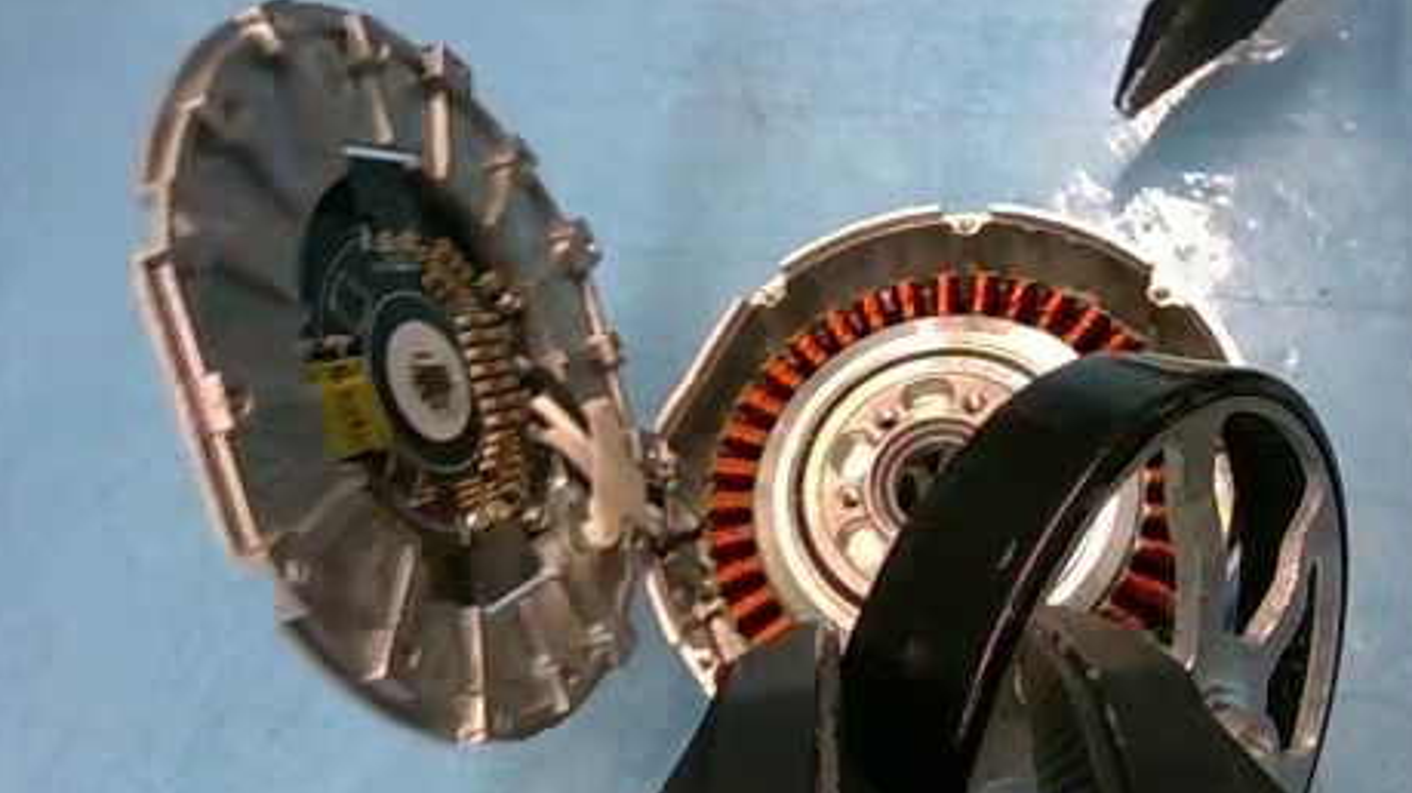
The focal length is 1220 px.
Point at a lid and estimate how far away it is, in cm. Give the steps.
Pixel: (389, 345)
Endpoints: (281, 2), (518, 737)
Span in the image = sqrt((518 - 281)^2 + (737 - 2)^2) = 772 px
Actual span ≈ 9.1 cm
Distance = focal length * actual span / span in the image = 1220 * 9.1 / 772 = 14.4 cm
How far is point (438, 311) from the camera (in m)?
0.163
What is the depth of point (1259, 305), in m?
0.223
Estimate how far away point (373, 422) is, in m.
0.143
